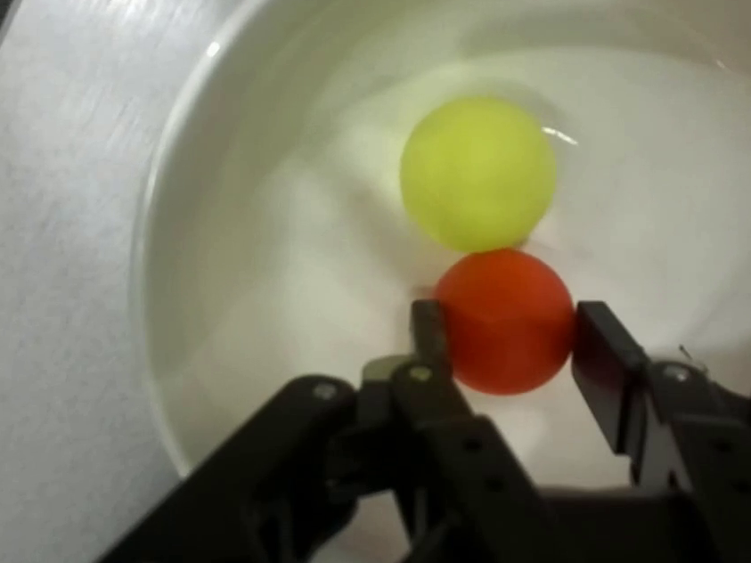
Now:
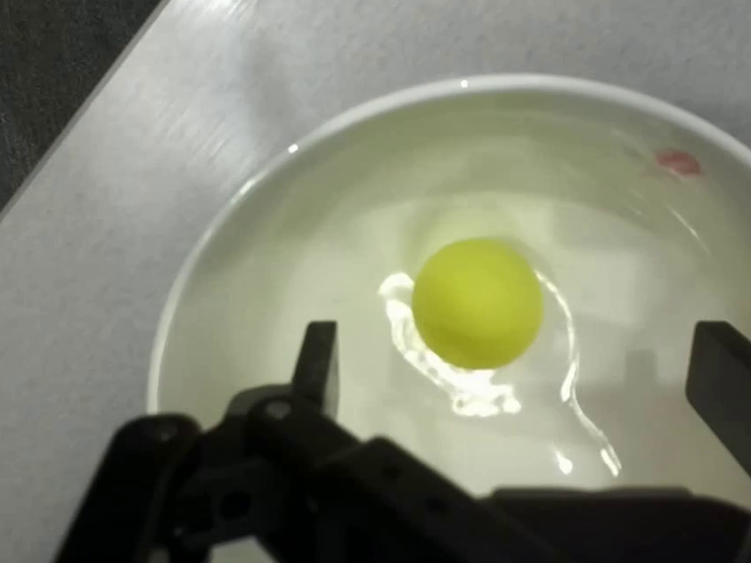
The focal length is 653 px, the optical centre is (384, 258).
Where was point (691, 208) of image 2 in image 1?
[740, 9]
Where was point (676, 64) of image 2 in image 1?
out of view
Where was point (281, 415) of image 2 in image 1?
on the gripper
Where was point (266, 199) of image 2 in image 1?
[232, 84]
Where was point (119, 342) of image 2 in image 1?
[95, 329]
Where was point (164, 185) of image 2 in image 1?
[107, 134]
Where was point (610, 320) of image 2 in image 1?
[649, 183]
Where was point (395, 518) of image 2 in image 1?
on the gripper
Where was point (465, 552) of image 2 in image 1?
on the gripper
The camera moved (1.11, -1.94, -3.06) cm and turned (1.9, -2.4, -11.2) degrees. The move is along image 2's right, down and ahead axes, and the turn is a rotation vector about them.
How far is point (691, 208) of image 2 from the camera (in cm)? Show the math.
Match in image 1: (740, 9)
Lens distortion: small
Corrected for the turn = (740, 9) rotated by (-1.9, 2.4, 11.2) degrees = (813, 105)
Disparity in x = 813 − 691 = 122 px
Pixels from centre = 813 − 384 = 429 px
Depth = (focal length × move right − pixels from centre × move ahead) ÷ disparity = (653 × 1.11 − 429 × (-3.06)) ÷ 122 = (724.83 − (-1312.74)) ÷ 122 = 2037.57 ÷ 122 = 16.7 cm
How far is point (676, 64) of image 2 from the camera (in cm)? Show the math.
Match in image 1: out of view, so can't triangulate
Depth ≈ 20.6 cm
